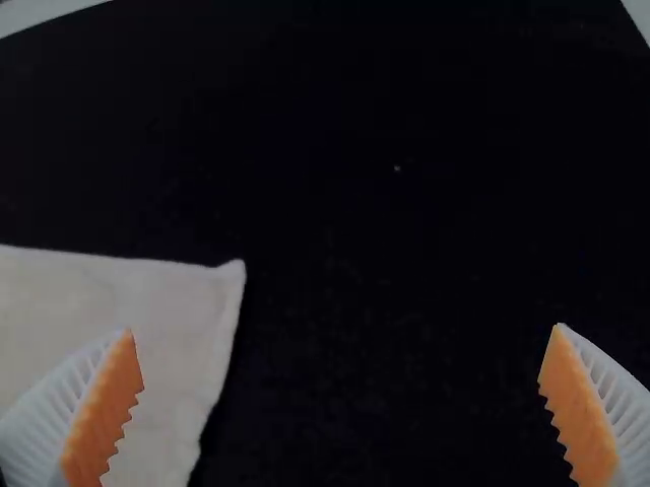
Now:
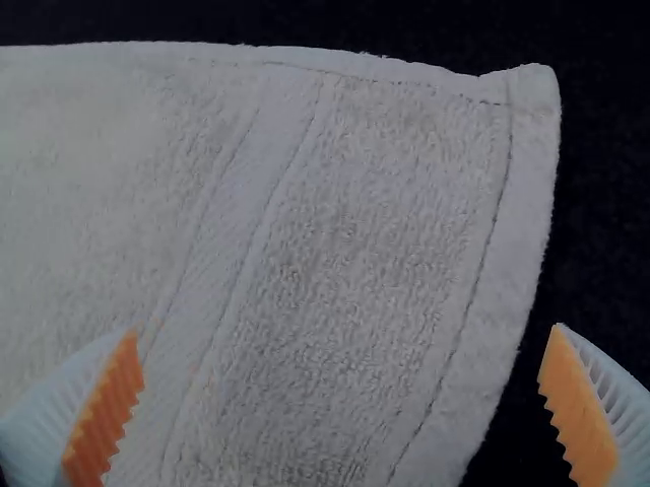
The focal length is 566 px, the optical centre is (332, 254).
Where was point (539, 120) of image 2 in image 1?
[235, 282]
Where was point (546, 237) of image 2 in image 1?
[236, 326]
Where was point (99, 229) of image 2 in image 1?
[63, 341]
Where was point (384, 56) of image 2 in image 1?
[180, 262]
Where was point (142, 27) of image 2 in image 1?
[71, 244]
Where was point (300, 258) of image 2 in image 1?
[148, 344]
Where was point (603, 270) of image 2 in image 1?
[262, 336]
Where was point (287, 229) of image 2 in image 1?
[143, 335]
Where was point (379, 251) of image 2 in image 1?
[177, 338]
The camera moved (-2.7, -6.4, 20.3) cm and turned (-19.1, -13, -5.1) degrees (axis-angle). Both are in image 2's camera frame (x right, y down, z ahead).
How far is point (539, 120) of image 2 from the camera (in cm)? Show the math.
Same point in image 1: (235, 282)
Lens distortion: too large to triangulate
Depth by eye ≈ 12.2 cm
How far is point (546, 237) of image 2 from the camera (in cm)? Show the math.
Same point in image 1: (236, 326)
Lens distortion: too large to triangulate
Depth by eye ≈ 11.6 cm
